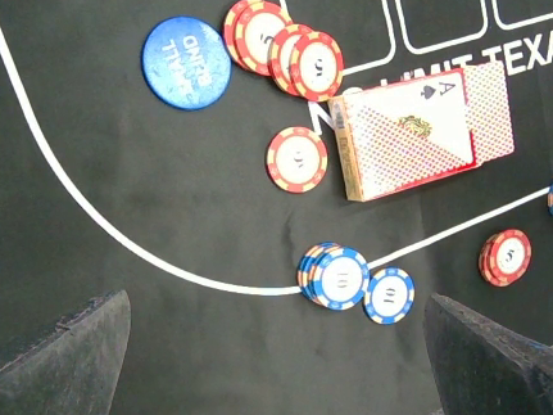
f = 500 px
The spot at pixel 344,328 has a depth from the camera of 0.337 m.
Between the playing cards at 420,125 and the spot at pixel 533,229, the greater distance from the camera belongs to the spot at pixel 533,229.
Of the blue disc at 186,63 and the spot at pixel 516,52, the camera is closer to the blue disc at 186,63.
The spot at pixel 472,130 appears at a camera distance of 0.337 m.
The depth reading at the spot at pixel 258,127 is 0.304 m.
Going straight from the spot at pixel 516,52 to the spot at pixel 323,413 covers 0.292 m.
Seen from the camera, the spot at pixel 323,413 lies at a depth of 0.337 m.
